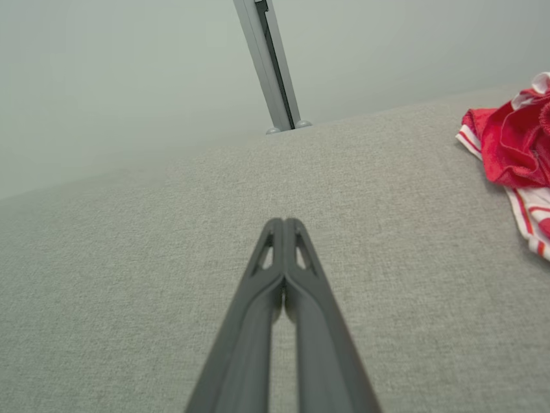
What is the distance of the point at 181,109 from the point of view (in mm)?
726

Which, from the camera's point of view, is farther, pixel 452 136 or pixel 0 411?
pixel 452 136

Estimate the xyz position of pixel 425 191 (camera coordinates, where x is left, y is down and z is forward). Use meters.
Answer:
(-0.118, -0.012, 0.245)

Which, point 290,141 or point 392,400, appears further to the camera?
point 290,141

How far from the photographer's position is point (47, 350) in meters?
0.230

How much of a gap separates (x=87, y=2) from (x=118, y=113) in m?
0.226

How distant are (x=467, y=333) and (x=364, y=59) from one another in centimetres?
58.8

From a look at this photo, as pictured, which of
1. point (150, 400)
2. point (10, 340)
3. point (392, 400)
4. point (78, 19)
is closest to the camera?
point (392, 400)

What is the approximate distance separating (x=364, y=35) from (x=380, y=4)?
55 mm

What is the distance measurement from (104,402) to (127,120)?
702 millimetres

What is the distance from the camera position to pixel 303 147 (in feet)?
1.202

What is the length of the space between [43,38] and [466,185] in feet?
2.712

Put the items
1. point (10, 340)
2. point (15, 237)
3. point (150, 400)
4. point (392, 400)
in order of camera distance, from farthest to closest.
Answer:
point (15, 237) → point (10, 340) → point (150, 400) → point (392, 400)

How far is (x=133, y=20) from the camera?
619 millimetres

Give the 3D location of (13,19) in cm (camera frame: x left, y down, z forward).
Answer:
(53.1, -38.0, 64.1)

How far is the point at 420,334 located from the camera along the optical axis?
164mm

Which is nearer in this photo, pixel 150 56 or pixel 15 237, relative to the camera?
pixel 15 237

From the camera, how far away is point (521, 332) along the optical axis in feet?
0.497

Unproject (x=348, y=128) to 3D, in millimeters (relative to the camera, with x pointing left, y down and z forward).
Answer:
(-89, -96, 384)

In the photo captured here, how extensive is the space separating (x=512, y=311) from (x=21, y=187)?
1192mm

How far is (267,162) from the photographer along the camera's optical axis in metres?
0.355

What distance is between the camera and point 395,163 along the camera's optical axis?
286 mm

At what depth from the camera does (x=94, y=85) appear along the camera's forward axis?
71.3cm
